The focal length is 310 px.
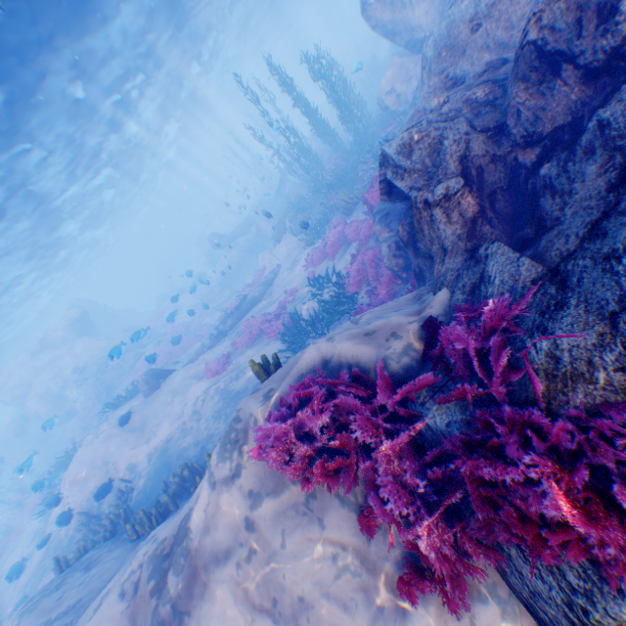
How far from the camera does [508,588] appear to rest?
2908 mm

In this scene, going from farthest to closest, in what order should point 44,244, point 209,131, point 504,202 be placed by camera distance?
point 209,131 → point 44,244 → point 504,202

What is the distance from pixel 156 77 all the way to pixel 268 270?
1490 cm

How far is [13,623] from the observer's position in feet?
23.1

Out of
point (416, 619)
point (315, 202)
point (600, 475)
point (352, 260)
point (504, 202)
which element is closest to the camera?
point (600, 475)

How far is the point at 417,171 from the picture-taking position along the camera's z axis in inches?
201

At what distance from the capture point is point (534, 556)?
2326 mm

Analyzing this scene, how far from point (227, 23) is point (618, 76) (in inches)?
1241

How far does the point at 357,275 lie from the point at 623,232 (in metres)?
8.71

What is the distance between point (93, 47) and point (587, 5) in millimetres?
17690

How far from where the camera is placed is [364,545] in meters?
3.54

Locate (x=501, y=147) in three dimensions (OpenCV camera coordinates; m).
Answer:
(2.90, -2.55, 4.82)

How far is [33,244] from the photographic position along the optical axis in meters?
23.3

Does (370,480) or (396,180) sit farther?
(396,180)

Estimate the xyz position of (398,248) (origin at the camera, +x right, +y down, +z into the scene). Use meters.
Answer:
(2.23, -1.67, 8.17)

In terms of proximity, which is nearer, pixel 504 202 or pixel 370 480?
pixel 370 480

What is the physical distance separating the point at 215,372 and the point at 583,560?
13.3 meters

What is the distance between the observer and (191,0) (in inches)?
692

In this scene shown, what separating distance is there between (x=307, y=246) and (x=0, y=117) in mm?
13412

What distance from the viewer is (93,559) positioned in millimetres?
8125

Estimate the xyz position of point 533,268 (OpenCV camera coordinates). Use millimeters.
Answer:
(2300, -464, 3264)

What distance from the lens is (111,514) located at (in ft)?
32.7
